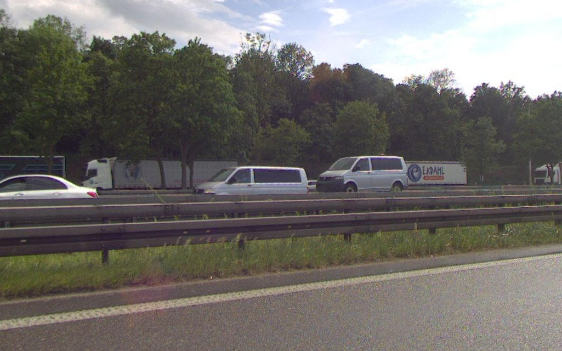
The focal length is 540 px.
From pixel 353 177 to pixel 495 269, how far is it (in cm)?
1827

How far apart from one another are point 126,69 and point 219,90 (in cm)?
725

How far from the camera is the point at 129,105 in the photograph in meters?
40.5

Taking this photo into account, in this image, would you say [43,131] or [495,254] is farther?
[43,131]

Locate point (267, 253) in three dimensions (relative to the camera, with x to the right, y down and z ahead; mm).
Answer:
(-198, 1032, 7461)

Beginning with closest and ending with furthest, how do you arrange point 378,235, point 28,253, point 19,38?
point 28,253 < point 378,235 < point 19,38

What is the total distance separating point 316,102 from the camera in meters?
79.2

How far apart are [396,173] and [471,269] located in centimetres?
1967

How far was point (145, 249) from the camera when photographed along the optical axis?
26.7 ft

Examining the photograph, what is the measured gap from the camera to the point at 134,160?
144 feet

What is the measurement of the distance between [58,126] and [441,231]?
3258cm

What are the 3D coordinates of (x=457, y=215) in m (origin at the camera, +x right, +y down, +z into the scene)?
(3.23, 0.70, 10.07)

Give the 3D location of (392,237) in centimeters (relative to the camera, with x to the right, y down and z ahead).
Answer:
(183, 98, 906)

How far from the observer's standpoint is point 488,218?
34.4ft

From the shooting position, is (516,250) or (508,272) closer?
(508,272)

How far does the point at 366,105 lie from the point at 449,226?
39.6m

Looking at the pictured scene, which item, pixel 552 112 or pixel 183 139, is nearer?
pixel 183 139

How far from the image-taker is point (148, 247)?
8276 mm

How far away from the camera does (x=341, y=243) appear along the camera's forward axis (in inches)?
326

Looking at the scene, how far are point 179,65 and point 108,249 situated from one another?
34883mm

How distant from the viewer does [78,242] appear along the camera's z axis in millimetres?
6331

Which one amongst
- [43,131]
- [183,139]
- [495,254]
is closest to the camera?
[495,254]

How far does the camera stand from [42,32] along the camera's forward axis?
5689cm
